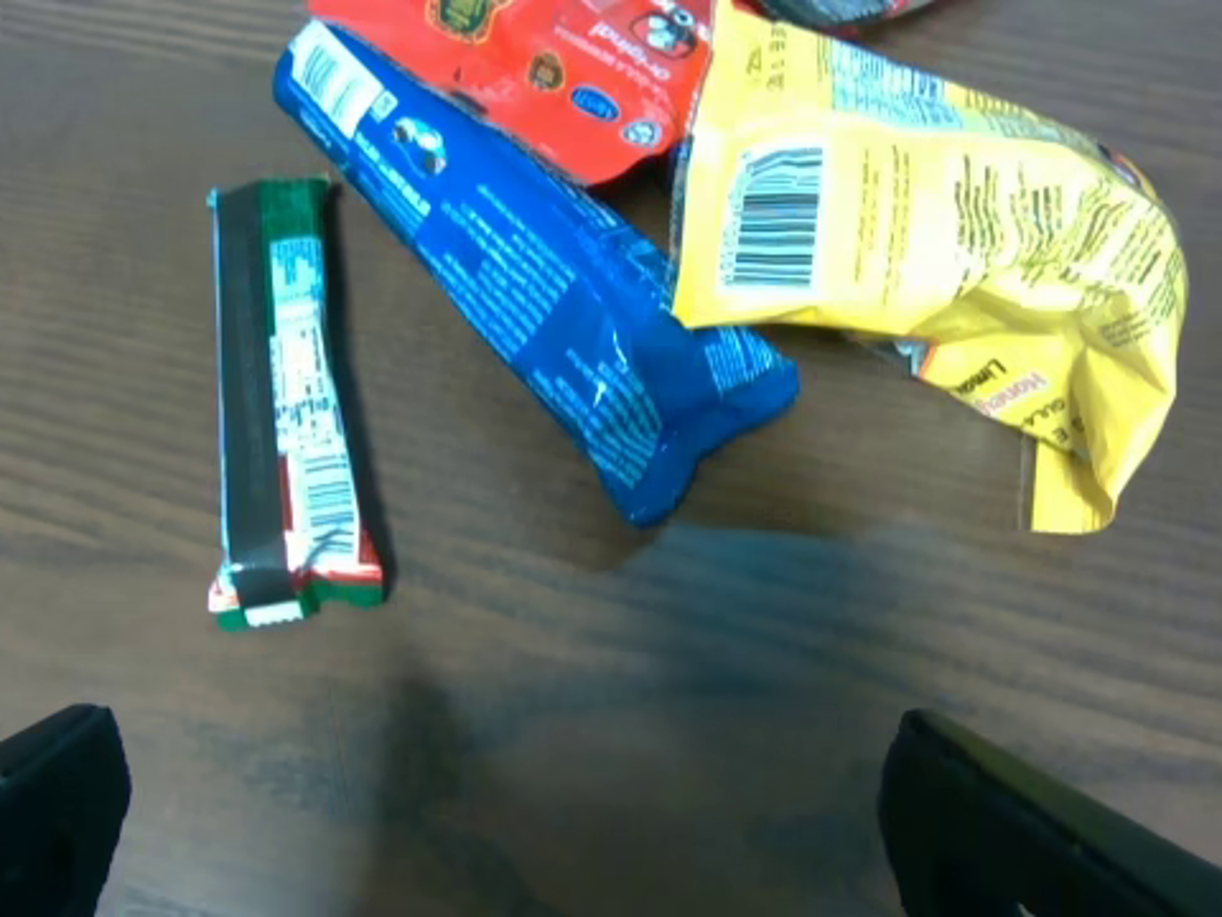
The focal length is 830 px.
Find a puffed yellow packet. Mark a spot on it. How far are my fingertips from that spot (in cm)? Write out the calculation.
Where the fingertips would meet: at (488, 753), depth ~ 9.5 cm
Puffed yellow packet: at (907, 215), depth ~ 17.8 cm
Forward = object depth - fingertip depth = 17.8 - 9.5 = 8.3 cm
Right of the fingertips ~ 9.0 cm
Down from the fingertips ~ -8.7 cm
Total distance = sqrt(forward**2 + right**2 + down**2) = sqrt(8.3**2 + 9.0**2 + (-8.7)**2) = 15.0 cm
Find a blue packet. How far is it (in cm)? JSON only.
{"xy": [653, 385], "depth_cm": 18.5}
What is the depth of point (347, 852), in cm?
16.7
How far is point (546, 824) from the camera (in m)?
0.169
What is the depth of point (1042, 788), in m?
0.073
